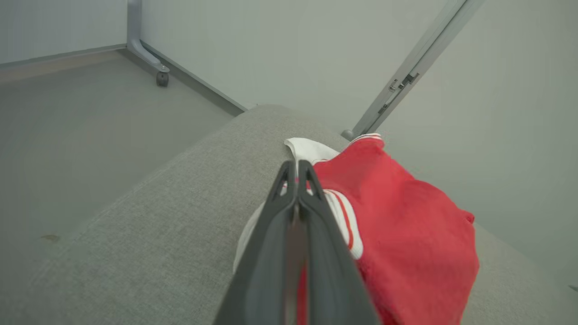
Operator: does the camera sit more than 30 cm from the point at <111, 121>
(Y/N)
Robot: Y.
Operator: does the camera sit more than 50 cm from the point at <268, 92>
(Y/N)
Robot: Y.
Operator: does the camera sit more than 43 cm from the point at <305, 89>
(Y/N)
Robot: Y.
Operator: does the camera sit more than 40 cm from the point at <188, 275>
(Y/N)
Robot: N.
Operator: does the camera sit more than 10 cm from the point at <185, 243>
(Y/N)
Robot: Y.
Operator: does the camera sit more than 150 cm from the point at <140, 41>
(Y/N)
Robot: N.
